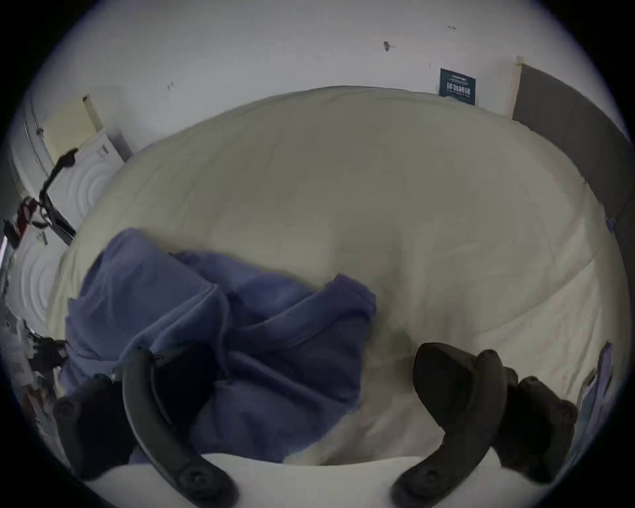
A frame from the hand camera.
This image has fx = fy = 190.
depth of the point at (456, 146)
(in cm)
18.6cm.
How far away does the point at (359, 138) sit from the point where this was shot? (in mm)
210mm.
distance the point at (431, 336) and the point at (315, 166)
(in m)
0.182m.
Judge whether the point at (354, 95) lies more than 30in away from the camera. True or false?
False.
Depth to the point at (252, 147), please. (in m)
0.240m.
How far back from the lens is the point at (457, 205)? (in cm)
13.3cm.
